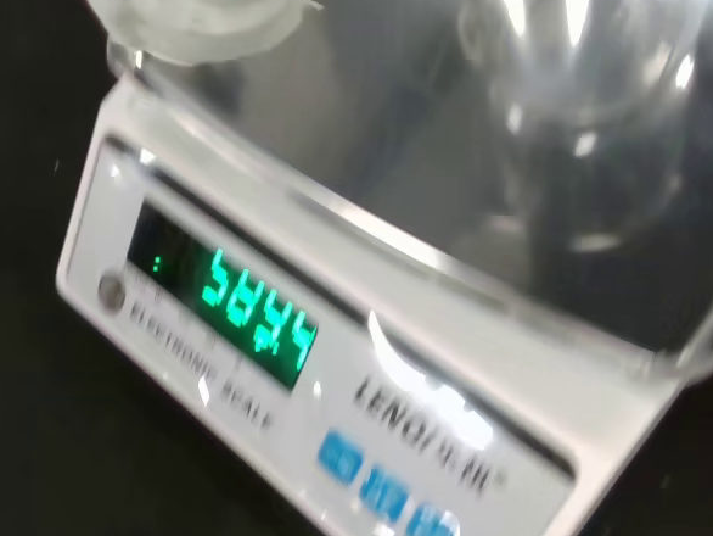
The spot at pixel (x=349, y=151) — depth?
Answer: ~19.2 centimeters
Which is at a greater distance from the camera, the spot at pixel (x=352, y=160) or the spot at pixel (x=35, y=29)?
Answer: The spot at pixel (x=35, y=29)
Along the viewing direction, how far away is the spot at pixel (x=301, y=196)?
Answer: ~18.8 centimeters
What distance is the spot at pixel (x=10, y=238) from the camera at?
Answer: ~31.1 centimeters
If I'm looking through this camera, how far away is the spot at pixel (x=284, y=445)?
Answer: ~21.8 centimeters
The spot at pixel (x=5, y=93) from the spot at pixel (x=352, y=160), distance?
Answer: ~22.2 centimeters
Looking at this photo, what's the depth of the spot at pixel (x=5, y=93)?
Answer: ~33.8 centimeters
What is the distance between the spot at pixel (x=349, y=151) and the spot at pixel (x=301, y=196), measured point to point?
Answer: ~1.8 centimeters
